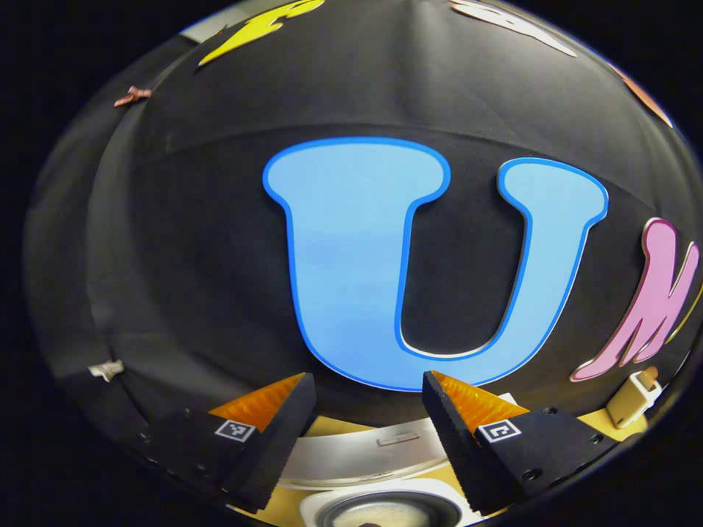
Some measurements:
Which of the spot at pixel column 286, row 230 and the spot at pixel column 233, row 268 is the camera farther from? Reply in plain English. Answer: Comparing the spot at pixel column 286, row 230 with the spot at pixel column 233, row 268, the object at greater depth is the spot at pixel column 233, row 268.
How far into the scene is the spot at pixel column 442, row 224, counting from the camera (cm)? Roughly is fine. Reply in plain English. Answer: The estimated depth of the spot at pixel column 442, row 224 from the camera is 18 cm.
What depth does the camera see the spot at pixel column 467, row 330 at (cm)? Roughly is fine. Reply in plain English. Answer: The z-distance from the camera to the spot at pixel column 467, row 330 is 20 cm.
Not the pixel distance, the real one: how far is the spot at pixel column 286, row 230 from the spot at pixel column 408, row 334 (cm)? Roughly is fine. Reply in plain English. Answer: Straight-line distance, the spot at pixel column 286, row 230 to the spot at pixel column 408, row 334: 16 cm.
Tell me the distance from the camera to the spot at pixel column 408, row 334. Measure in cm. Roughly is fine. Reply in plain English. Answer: The spot at pixel column 408, row 334 has a depth from the camera of 22 cm.
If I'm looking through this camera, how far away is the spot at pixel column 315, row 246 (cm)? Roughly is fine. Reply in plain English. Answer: The distance between the lens and the spot at pixel column 315, row 246 is 21 cm.
